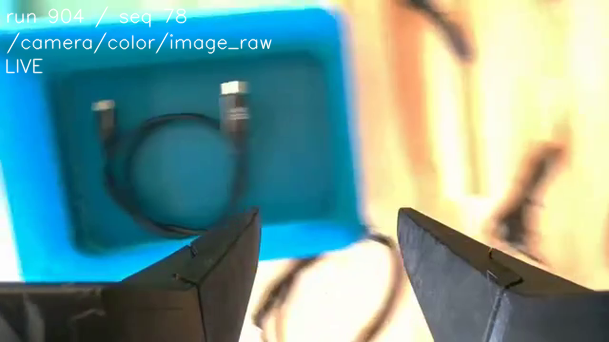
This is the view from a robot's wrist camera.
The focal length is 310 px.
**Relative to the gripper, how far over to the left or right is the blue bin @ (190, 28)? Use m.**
Left 0.098 metres.

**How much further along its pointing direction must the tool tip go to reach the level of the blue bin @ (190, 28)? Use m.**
Approx. 0.157 metres.

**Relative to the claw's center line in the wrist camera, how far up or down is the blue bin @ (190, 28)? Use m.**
Up 0.080 metres.

